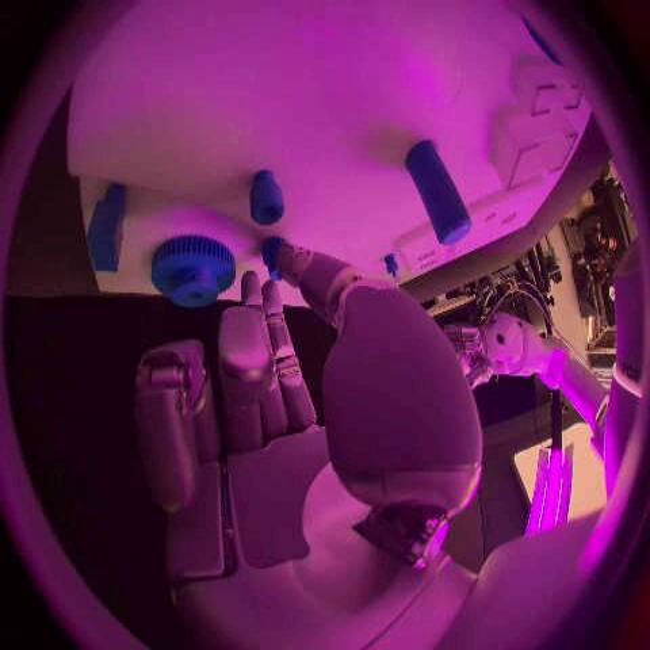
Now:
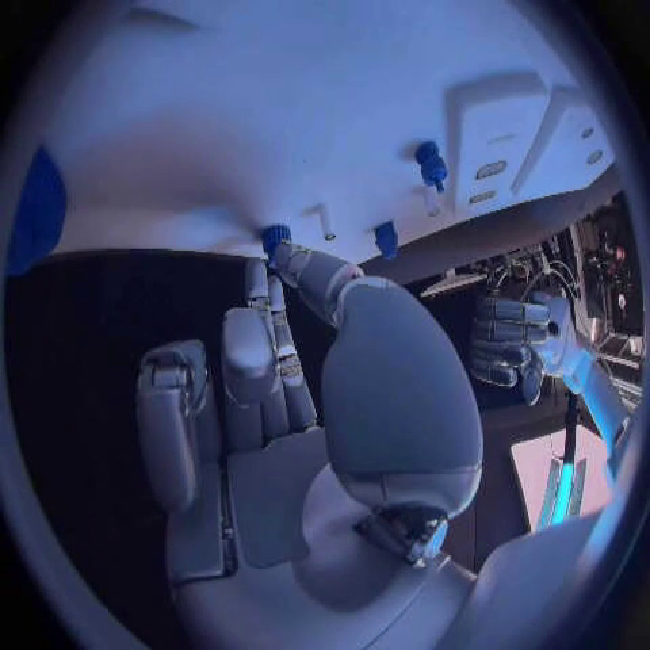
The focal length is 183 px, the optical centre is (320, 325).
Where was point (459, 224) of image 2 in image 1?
[424, 274]
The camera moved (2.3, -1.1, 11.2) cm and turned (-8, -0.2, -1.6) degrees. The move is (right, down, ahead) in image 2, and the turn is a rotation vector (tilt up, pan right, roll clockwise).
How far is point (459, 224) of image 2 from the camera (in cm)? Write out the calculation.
In image 1: (424, 274)
Lens distortion: too large to triangulate
Depth ≈ 17.0 cm
